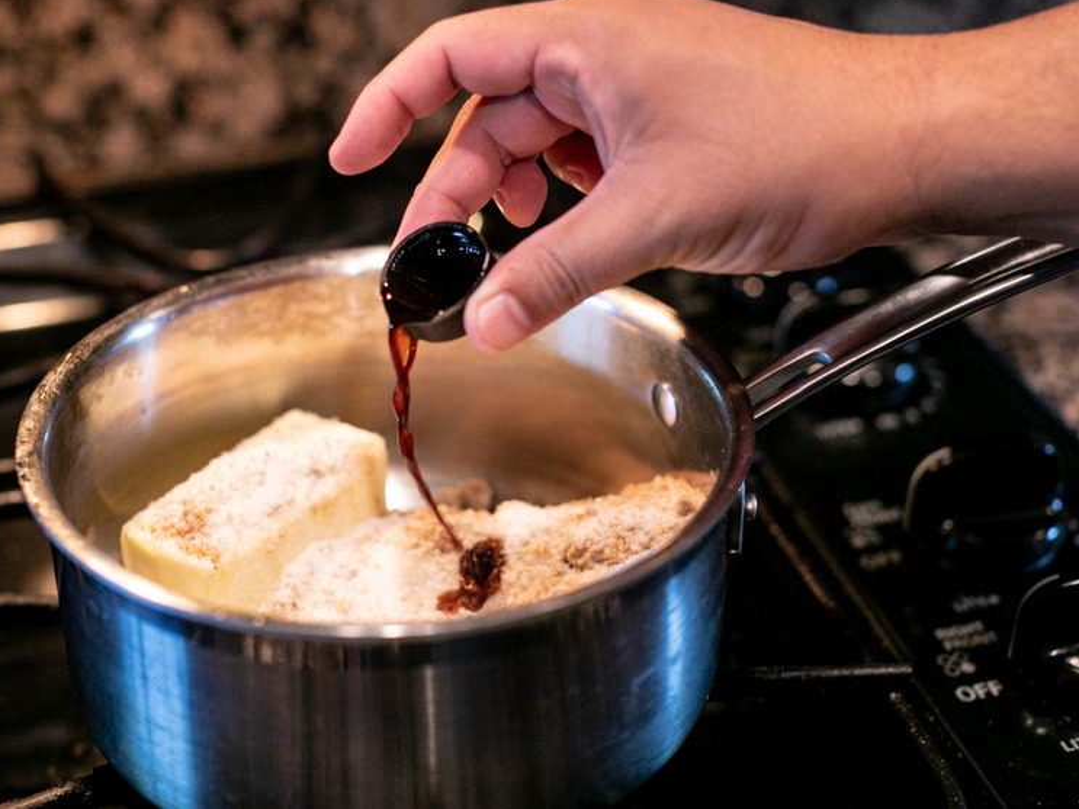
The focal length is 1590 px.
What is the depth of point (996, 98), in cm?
33.1
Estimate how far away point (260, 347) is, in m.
0.422
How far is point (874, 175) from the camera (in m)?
0.334
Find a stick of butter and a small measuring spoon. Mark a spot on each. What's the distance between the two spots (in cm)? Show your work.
Stick of butter: pixel (257, 509), depth ≈ 39.7 cm
Small measuring spoon: pixel (434, 279), depth ≈ 37.8 cm
Gap in the image plane ≈ 7.1 cm
Depth gap = 39.7 - 37.8 = 1.9 cm
Straight-line distance = sqrt(gap in the image plane^2 + depth gap^2) = sqrt(7.1^2 + 1.9^2) = 7.3 cm
